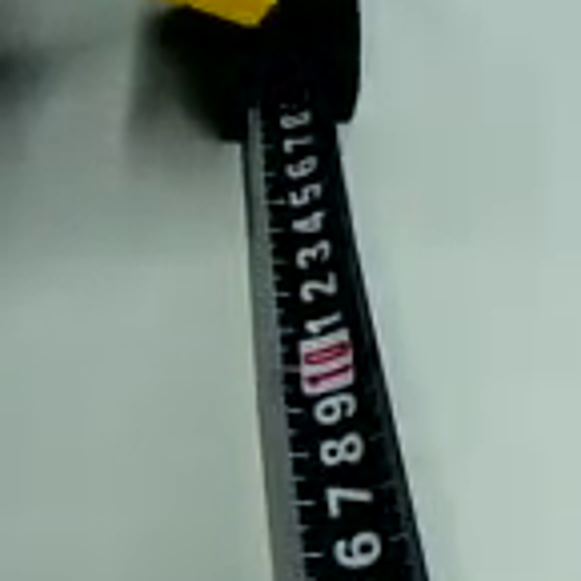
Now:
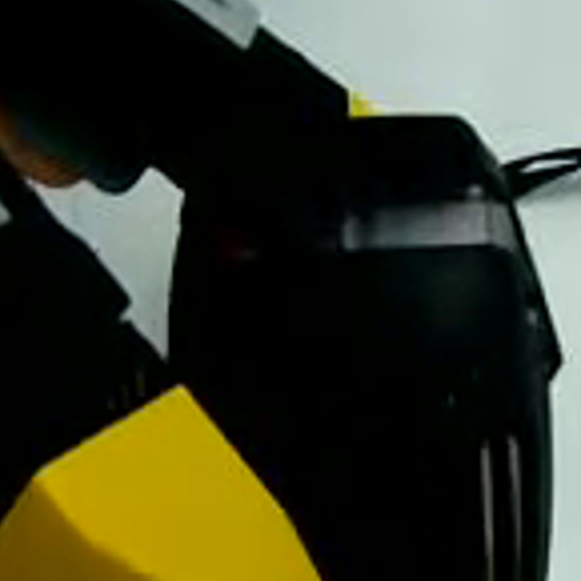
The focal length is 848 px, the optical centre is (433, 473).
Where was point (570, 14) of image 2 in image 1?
out of view
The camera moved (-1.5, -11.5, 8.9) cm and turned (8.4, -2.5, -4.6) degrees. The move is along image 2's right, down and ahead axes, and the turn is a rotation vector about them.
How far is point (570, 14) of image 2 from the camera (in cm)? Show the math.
Same point in image 1: out of view, so can't triangulate
Estimated depth ~ 31.2 cm
